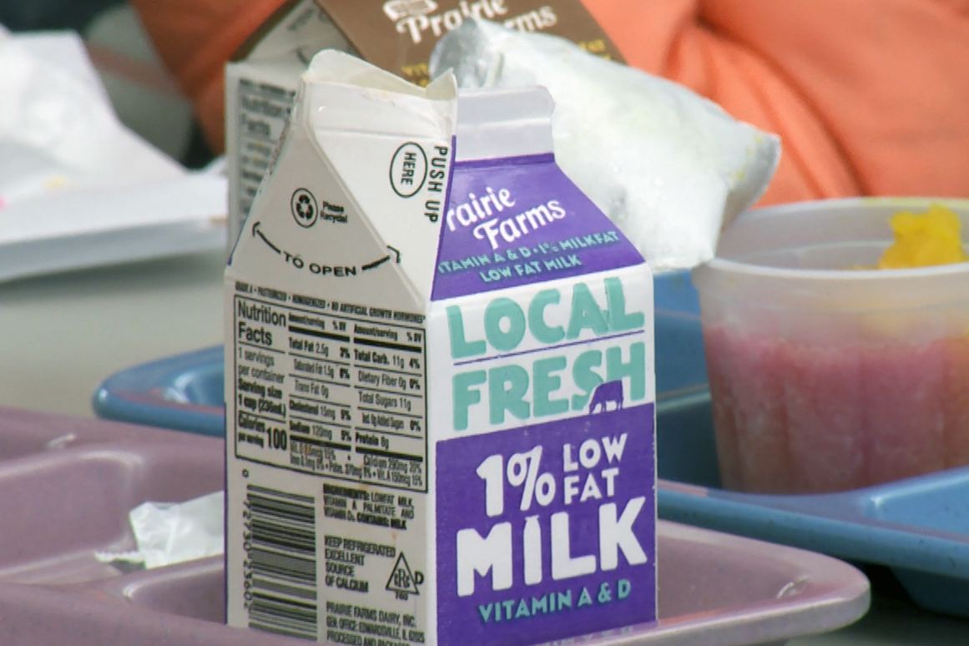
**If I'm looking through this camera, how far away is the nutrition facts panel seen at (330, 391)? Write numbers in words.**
Fourteen inches.

